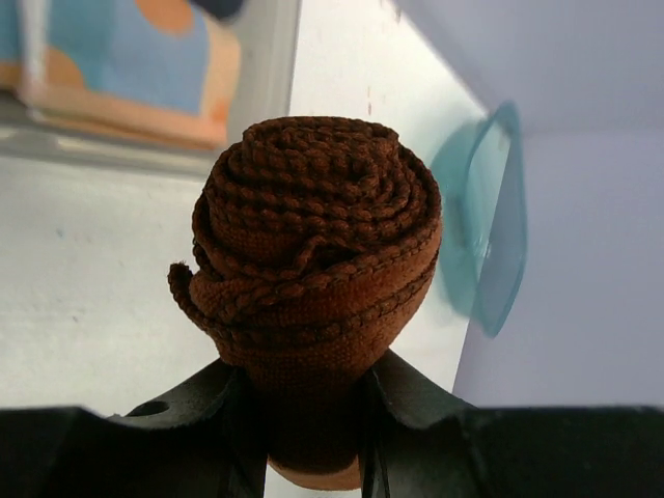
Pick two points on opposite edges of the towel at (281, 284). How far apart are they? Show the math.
Actual size ≈ 5.1 cm
Edges: (194, 254), (403, 327)
Size in the image = sqrt((403 - 194)^2 + (327 - 254)^2) = 221 px
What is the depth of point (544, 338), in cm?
78.5
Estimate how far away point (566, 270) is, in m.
0.776
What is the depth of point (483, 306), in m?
0.738
